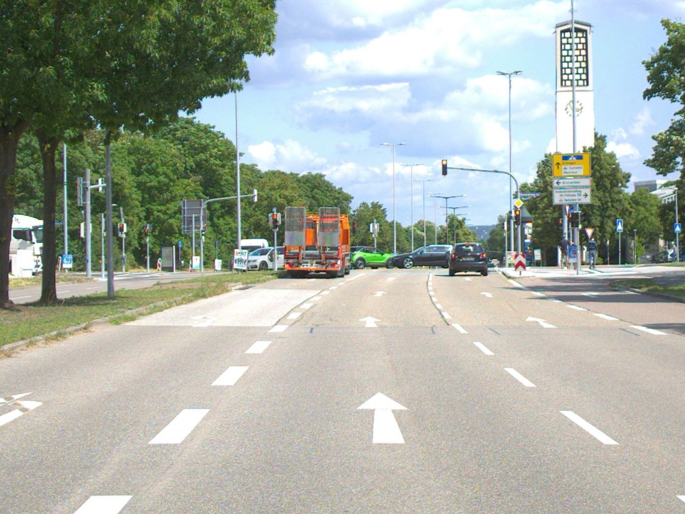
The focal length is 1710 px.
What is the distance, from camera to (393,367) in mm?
22074

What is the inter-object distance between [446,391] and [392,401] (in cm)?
164

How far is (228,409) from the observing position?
16.3 m

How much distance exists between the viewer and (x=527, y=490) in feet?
35.4

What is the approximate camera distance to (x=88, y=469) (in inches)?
461

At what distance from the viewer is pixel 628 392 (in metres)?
18.9

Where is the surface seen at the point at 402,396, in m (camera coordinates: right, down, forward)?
(0.62, 1.44, 17.66)

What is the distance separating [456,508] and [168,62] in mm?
28634

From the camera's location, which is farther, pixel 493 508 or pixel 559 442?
pixel 559 442

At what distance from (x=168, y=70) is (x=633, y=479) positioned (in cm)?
2817

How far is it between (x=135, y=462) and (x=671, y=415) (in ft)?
20.1

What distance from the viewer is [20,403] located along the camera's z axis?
55.3 feet

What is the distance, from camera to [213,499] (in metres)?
10.4

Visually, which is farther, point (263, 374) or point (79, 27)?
point (79, 27)

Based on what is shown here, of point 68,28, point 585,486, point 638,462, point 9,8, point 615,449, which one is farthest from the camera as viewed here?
point 68,28

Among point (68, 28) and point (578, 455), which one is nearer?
point (578, 455)

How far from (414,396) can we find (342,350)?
7757 mm

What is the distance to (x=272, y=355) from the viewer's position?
963 inches

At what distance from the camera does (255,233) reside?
7793 cm

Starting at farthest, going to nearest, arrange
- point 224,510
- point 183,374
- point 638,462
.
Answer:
1. point 183,374
2. point 638,462
3. point 224,510

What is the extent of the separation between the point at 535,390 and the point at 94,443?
22.1 ft

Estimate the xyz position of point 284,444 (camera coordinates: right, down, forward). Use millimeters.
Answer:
(-460, 1461, 13422)

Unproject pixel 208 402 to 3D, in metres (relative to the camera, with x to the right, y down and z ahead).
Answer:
(-1.33, 1.43, 16.89)
